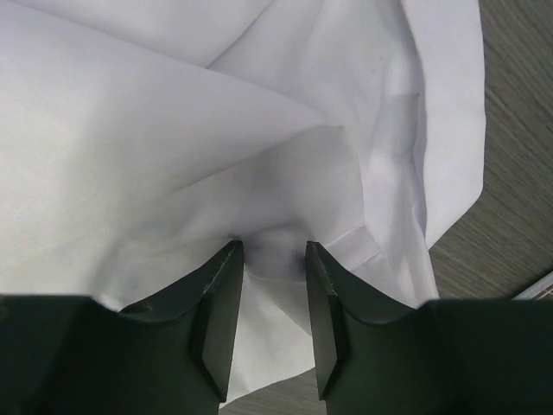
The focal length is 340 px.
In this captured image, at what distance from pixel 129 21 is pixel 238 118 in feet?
0.16

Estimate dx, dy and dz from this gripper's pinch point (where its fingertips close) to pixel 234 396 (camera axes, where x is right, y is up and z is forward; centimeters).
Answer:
(-1.8, -7.5, 1.6)

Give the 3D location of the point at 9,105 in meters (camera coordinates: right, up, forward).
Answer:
(-0.086, 0.032, 0.107)

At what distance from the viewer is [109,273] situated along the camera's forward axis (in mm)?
136

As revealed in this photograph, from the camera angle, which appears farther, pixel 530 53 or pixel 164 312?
pixel 530 53

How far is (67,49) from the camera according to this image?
10.9 centimetres

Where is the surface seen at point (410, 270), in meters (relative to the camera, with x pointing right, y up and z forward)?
(0.069, -0.033, 0.176)

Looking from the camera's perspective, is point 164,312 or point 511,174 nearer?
point 164,312

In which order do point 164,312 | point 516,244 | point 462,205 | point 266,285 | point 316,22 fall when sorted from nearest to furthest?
1. point 164,312
2. point 316,22
3. point 266,285
4. point 462,205
5. point 516,244

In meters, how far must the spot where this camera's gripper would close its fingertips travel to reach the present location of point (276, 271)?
0.01

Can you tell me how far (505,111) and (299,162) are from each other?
12.7 cm

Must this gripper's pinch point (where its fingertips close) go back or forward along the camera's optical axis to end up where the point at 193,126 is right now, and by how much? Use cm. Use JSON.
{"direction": "back", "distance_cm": 2.5}

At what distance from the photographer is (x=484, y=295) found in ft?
0.71

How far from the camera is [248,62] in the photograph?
0.13m

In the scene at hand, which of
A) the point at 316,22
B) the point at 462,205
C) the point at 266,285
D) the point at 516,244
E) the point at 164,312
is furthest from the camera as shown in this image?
the point at 516,244

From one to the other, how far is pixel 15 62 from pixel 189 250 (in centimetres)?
8.6

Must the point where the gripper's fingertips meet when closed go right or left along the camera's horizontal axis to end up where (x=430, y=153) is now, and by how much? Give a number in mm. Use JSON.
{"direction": "right", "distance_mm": 75}

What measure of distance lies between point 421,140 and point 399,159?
1.3 centimetres

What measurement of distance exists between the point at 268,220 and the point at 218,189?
2.5 centimetres

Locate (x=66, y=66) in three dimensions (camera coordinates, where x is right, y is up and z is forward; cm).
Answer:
(-6.9, 4.6, 10.9)

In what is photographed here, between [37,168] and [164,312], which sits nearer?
[164,312]

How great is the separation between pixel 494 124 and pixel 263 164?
134mm

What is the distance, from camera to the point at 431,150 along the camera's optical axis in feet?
0.52

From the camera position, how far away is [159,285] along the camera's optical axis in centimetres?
14.2

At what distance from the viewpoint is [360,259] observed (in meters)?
0.16

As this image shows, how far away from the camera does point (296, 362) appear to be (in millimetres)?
172

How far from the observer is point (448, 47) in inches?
5.89
